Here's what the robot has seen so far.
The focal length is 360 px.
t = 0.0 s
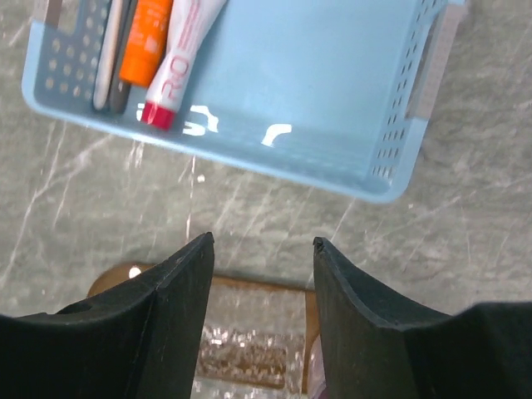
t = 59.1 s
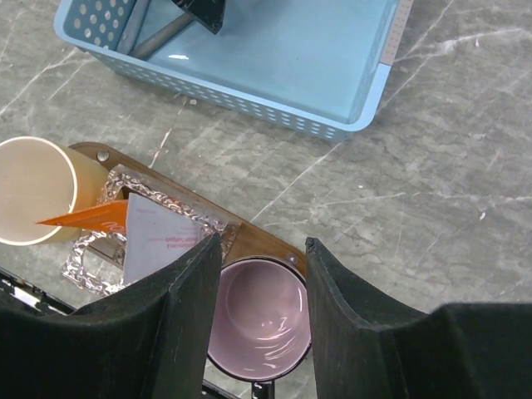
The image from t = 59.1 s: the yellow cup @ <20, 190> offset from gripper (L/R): left: 0.21 meters
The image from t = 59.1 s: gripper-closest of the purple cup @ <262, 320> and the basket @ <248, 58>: the purple cup
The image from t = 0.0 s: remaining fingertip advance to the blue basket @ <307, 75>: 0.22 meters
